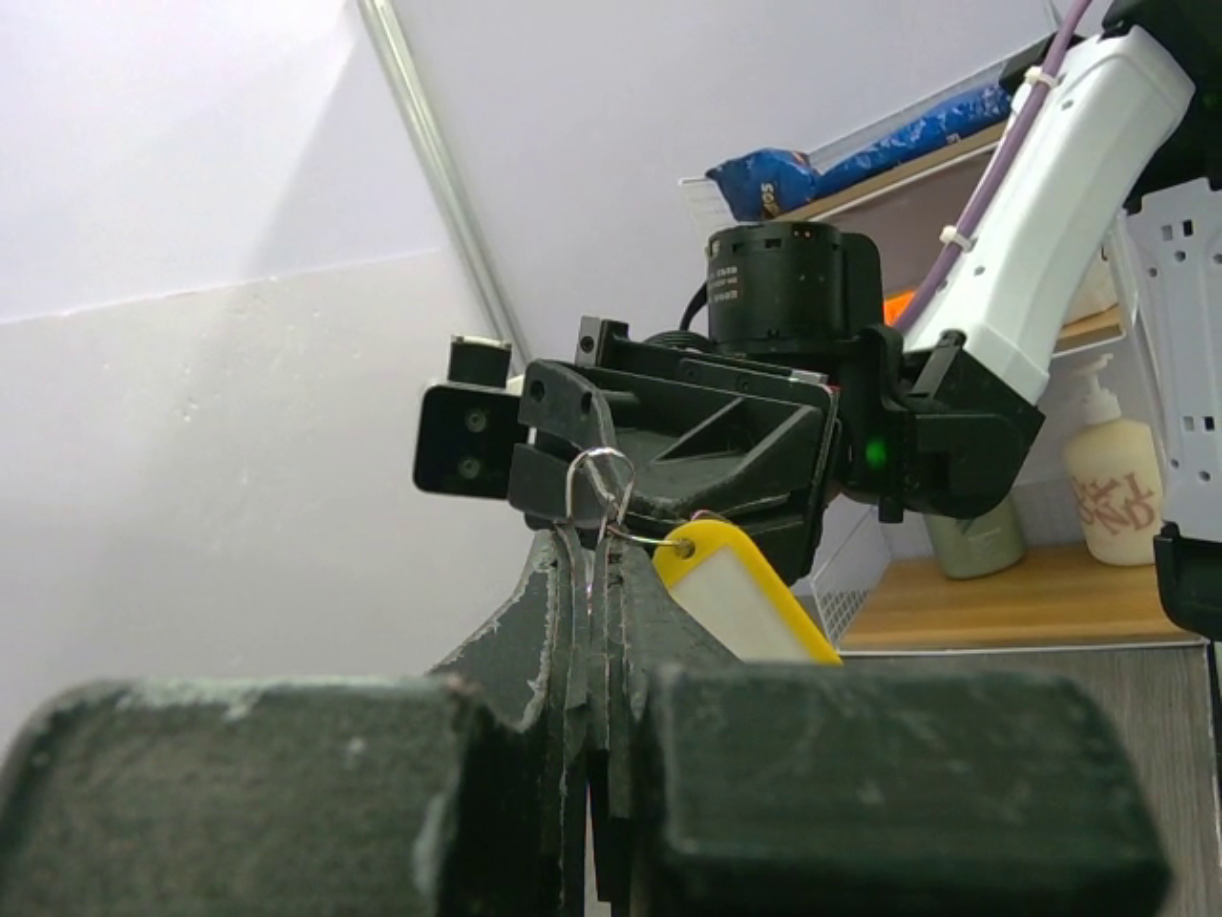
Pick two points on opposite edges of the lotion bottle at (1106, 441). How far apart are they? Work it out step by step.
Physical span ≈ 18.6 cm
Edge pixels: (1087, 364), (1137, 565)
Span in pixels = sqrt((1137 - 1087)^2 + (565 - 364)^2) = 207 px
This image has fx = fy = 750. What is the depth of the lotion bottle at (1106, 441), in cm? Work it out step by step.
Depth = focal length * physical span / span in pixels = 750 * 18.6 / 207 = 67.4 cm
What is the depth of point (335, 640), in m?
0.81
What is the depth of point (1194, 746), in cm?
47.1
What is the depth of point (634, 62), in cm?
84.5
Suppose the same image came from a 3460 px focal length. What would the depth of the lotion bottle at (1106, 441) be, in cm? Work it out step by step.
Depth = focal length * physical span / span in pixels = 3460 * 18.6 / 207 = 310.9 cm
